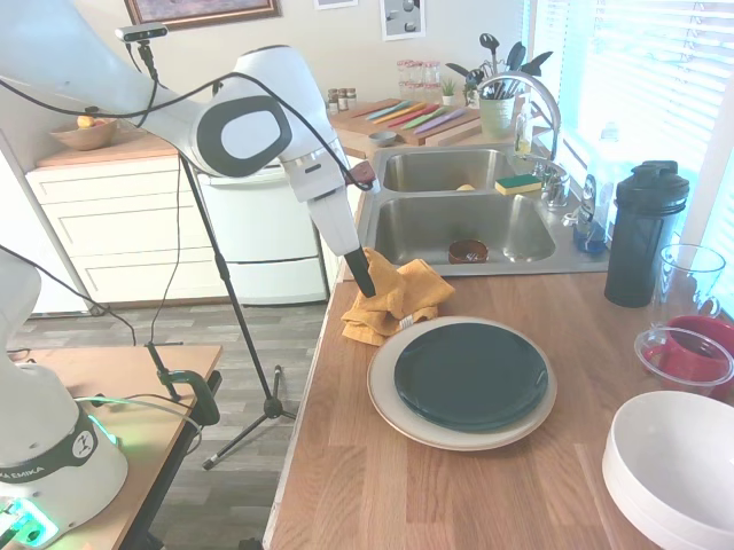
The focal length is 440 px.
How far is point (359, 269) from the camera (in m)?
0.632
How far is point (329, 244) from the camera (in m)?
0.561
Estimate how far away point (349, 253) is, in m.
0.613
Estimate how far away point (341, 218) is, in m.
0.550
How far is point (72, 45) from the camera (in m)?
0.444
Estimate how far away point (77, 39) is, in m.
0.448
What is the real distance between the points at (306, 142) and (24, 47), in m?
0.287
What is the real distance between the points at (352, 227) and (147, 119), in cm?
29.8
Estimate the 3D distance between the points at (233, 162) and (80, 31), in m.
0.190
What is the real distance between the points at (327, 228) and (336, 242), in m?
0.021
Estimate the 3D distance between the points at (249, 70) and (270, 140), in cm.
8.4
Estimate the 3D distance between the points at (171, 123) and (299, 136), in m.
0.178
